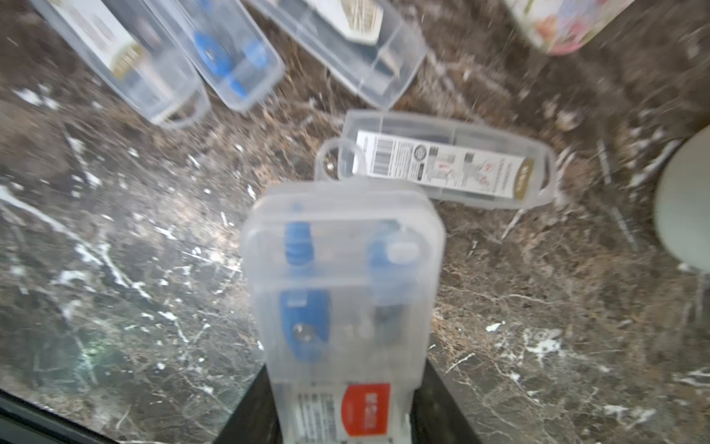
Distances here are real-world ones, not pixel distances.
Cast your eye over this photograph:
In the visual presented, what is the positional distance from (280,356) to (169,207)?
6.72 inches

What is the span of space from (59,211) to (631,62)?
39.2 cm

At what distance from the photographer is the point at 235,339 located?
0.220 metres

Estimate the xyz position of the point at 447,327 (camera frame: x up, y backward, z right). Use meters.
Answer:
(-0.076, -0.225, 0.071)

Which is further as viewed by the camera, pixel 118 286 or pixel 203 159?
pixel 118 286

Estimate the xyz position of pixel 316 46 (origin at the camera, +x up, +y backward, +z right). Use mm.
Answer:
(95, -159, -23)

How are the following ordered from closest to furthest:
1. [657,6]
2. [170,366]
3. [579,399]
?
[657,6]
[170,366]
[579,399]

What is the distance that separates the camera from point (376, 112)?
6.72 inches

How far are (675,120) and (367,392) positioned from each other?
0.263 metres

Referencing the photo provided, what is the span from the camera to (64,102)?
0.171 metres

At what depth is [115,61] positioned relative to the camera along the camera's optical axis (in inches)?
5.94

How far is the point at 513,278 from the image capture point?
0.217 meters

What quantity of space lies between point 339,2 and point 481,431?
0.321 metres

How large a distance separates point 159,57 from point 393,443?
0.206 m

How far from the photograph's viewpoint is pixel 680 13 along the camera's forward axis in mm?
175

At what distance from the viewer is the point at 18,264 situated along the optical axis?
0.197 metres

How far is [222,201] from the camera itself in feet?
0.630

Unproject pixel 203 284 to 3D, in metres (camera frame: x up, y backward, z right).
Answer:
(-0.043, -0.207, -0.113)

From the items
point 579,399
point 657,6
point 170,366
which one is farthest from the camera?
point 579,399

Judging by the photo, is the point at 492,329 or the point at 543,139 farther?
the point at 492,329

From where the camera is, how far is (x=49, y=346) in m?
0.215

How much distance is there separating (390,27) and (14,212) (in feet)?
0.906

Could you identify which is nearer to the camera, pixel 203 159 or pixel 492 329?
pixel 203 159
